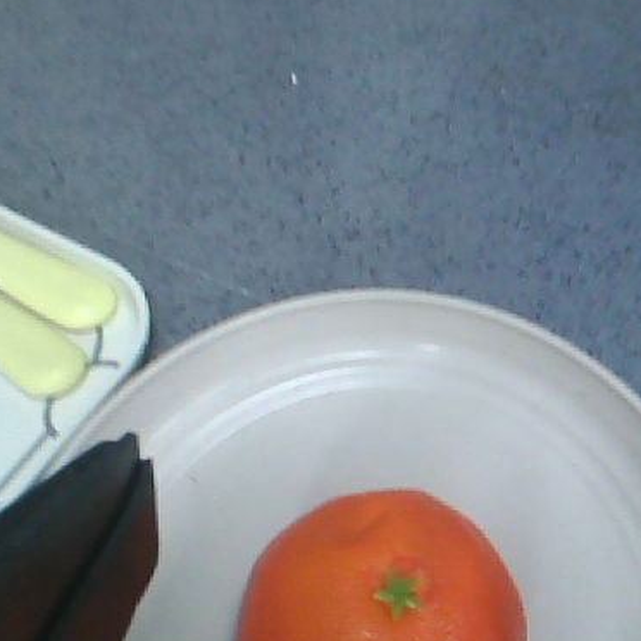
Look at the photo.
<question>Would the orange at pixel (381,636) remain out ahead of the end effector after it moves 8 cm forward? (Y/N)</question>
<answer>N.</answer>
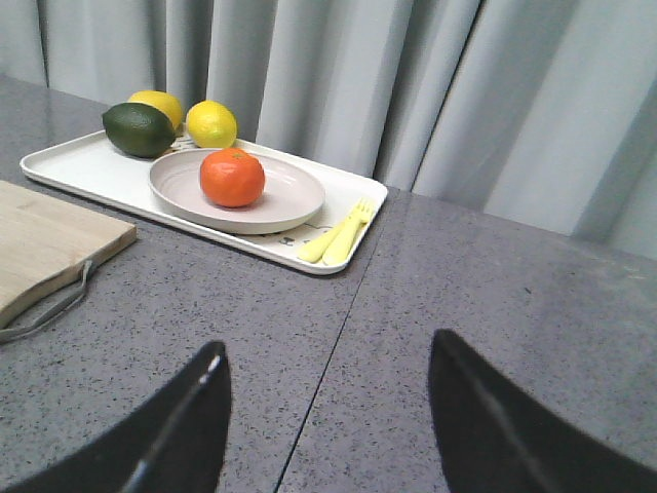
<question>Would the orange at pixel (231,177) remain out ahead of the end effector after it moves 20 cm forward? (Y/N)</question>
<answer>Y.</answer>
